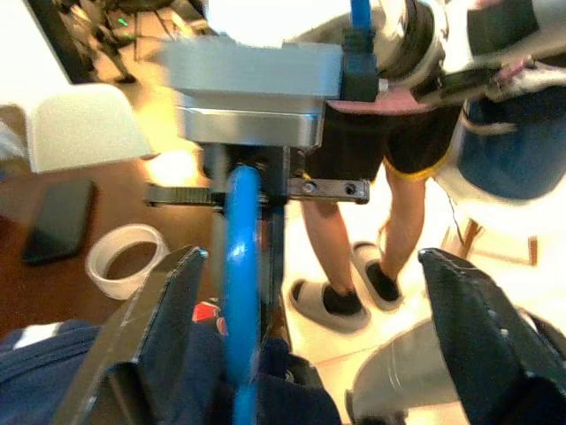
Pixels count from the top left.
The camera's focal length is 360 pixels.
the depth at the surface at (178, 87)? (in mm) 113
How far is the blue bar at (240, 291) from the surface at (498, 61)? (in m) 0.258
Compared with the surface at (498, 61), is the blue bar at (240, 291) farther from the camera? no
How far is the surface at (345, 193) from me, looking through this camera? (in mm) 161
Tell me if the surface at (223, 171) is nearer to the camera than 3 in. no
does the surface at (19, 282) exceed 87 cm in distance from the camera no
